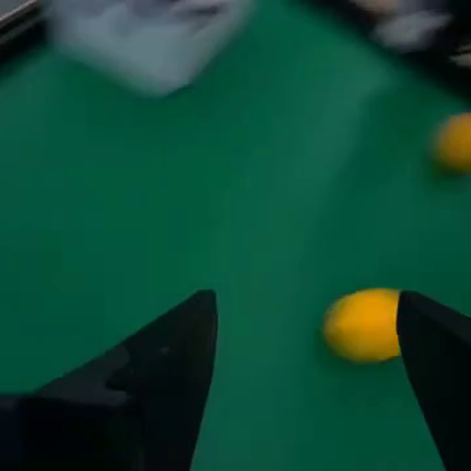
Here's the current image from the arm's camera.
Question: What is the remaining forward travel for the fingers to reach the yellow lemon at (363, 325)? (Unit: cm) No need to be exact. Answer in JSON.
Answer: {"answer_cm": 16}

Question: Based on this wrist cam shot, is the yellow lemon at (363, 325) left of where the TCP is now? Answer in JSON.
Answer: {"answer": false}

